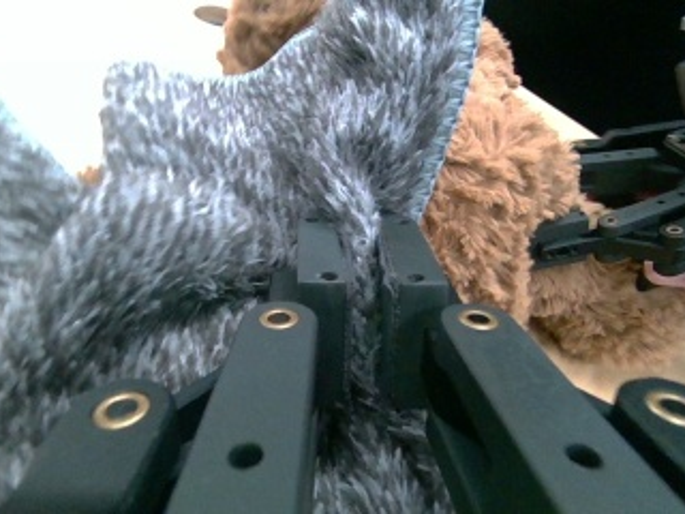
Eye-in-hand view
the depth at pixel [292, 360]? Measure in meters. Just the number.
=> 0.066
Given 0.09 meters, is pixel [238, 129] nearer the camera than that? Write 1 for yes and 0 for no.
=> 0
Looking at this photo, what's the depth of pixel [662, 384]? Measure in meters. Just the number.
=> 0.065
